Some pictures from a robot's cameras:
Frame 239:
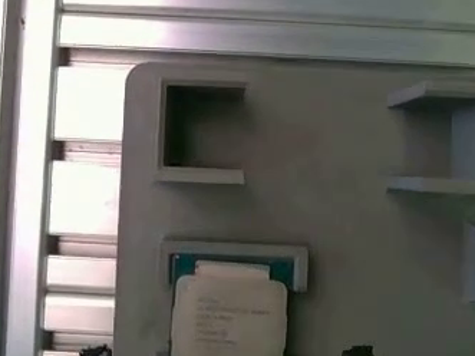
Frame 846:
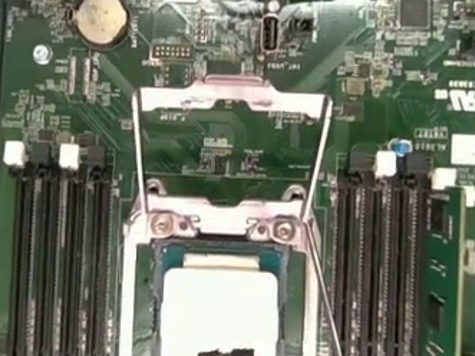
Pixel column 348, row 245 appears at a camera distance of 224 mm.
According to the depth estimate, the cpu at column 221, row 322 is 216 mm from the camera.
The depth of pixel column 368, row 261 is 223 mm.
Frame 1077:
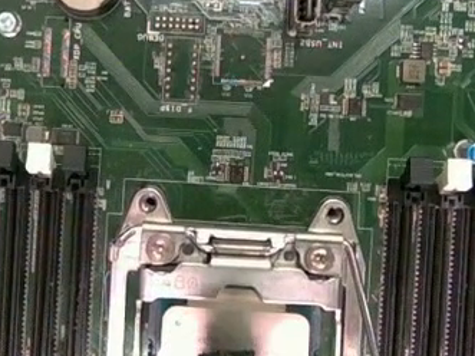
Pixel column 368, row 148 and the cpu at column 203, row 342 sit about 75 mm from each other.
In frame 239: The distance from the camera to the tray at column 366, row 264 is 239 mm.
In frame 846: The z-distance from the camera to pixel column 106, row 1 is 213 mm.
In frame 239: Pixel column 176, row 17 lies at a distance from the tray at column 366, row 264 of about 129 mm.
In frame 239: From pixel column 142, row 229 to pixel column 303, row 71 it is 92 mm.
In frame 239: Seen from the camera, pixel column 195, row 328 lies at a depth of 218 mm.
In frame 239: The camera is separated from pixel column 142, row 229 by 232 mm.
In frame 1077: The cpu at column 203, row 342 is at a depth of 166 mm.
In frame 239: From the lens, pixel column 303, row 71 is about 236 mm away.
